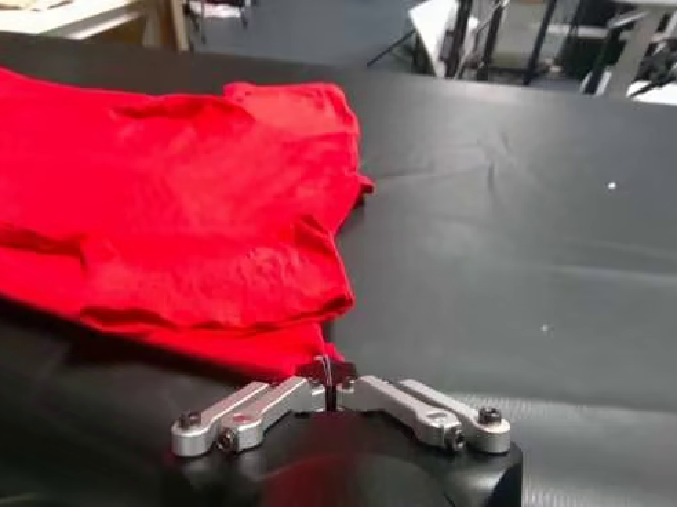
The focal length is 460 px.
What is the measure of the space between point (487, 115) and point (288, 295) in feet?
1.300

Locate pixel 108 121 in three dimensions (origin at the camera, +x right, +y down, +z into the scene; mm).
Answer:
(-238, -136, 451)

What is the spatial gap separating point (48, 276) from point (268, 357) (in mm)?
152

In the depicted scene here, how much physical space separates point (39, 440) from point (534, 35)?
4045 mm

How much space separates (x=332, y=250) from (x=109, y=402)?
157mm

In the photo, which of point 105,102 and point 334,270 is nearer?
point 334,270

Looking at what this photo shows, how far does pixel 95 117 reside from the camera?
457 millimetres

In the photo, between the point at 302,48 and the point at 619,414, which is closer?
the point at 619,414

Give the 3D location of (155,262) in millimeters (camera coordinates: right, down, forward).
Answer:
(-119, 6, 285)

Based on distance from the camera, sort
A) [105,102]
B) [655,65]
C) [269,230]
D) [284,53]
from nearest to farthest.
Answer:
1. [269,230]
2. [105,102]
3. [655,65]
4. [284,53]

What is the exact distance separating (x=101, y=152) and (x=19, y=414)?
25.9 cm

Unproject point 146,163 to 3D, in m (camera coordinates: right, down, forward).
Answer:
(-0.169, -0.079, 0.387)

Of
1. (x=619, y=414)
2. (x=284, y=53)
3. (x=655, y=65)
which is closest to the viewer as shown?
(x=619, y=414)

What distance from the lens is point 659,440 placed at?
0.779 ft

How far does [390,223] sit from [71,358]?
24.5 cm

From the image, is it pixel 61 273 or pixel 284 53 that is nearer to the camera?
pixel 61 273

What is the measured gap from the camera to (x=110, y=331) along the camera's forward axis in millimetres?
247

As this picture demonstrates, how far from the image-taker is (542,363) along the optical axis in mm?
270

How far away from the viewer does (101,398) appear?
229 millimetres

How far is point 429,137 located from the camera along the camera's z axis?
498mm

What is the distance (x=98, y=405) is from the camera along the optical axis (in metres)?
0.225

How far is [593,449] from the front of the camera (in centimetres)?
23.0

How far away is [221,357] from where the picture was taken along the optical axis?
256mm
